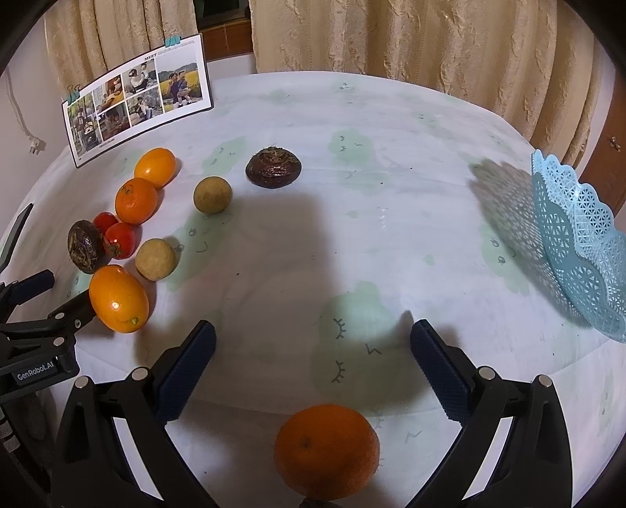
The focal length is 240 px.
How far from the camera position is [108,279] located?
94mm

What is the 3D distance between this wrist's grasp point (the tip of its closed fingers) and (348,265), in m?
0.038

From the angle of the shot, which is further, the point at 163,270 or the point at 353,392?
the point at 163,270

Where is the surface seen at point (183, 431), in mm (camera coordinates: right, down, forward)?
(-62, 85, 82)

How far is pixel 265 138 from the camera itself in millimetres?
226

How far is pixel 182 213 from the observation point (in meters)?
0.165

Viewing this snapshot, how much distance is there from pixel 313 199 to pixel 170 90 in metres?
0.329

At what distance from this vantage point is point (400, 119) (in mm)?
259

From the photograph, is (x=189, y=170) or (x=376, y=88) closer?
(x=189, y=170)

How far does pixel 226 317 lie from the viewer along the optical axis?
117mm

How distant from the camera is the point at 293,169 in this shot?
0.558ft

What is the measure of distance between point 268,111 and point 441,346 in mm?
315

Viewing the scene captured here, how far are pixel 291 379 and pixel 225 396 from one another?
0.033m

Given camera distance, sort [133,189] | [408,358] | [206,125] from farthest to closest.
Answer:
[206,125]
[133,189]
[408,358]

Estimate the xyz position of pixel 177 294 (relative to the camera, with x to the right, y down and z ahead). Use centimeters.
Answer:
(-7.8, 2.2, 12.6)

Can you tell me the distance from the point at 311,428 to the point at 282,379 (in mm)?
36

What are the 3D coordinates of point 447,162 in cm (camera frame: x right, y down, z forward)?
(14.0, -9.6, 20.3)

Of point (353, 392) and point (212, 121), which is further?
point (212, 121)

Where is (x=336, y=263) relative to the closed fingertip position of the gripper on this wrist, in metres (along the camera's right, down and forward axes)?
(0.014, -0.032, 0.006)

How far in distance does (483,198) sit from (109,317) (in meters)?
0.288

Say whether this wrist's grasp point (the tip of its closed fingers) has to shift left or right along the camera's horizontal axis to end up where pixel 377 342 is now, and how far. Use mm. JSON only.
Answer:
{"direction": "right", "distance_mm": 32}

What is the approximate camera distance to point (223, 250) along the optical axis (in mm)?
143

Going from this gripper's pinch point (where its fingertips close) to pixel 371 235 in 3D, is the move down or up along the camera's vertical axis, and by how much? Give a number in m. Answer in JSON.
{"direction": "up", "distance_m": 0.050}

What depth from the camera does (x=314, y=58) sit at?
0.463 metres

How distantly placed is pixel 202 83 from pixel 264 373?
1.305 ft

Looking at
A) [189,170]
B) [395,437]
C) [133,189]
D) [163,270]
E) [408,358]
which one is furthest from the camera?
[189,170]

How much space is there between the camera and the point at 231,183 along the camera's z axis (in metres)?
0.182
